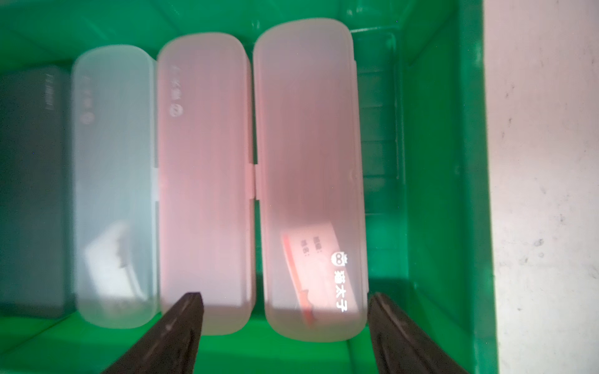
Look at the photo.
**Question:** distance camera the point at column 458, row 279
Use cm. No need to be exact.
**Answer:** around 11 centimeters

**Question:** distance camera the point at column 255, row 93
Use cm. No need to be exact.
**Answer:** around 15 centimeters

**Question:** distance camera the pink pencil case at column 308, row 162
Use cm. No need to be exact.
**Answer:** around 15 centimeters

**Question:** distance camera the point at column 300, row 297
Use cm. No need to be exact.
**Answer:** around 14 centimeters

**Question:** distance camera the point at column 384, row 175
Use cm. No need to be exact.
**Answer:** around 16 centimeters

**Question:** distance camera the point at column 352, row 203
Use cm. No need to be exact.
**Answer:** around 14 centimeters

